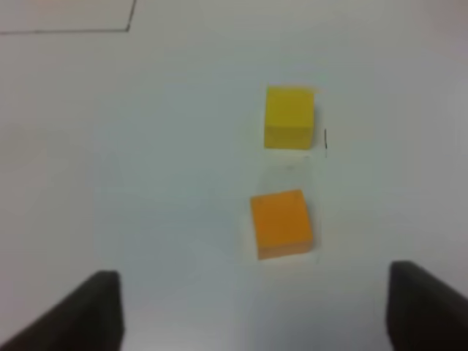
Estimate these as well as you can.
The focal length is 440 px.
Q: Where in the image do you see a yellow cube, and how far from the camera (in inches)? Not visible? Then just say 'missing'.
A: (x=290, y=118), 14 inches
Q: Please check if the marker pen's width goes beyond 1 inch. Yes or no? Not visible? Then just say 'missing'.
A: missing
